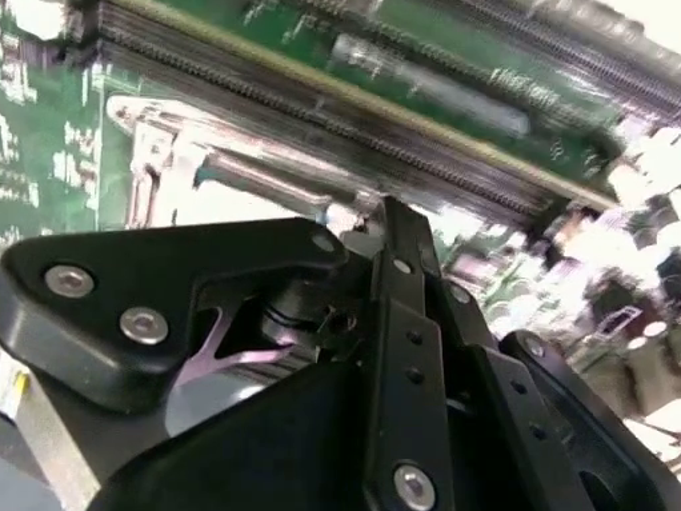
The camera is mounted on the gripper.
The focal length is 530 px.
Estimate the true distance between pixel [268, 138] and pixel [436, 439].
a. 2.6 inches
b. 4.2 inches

b

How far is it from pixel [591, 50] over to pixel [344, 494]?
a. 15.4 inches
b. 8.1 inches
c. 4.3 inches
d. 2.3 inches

c

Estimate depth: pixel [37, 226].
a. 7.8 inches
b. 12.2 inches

a

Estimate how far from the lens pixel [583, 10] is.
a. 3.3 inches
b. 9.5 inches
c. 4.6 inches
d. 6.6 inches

c

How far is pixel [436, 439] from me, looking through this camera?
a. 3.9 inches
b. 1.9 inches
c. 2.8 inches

c

